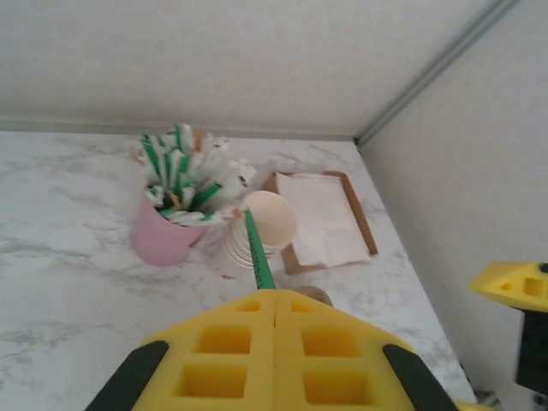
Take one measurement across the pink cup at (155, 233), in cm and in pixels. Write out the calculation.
Physical size ≈ 9.3 cm
Opposite edges: (134, 222), (189, 250)
Size in pixels = √((189 - 134)² + (250 - 222)²) = 62 px
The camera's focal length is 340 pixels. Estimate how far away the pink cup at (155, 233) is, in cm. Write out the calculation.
Depth = focal length · physical size / size in pixels = 340 · 9.3 / 62 = 51.0 cm
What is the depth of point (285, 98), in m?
0.746
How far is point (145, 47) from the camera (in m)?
0.520
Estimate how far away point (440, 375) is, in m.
0.716
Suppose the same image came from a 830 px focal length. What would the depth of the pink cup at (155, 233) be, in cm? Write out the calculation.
Depth = focal length · physical size / size in pixels = 830 · 9.3 / 62 = 124.5 cm
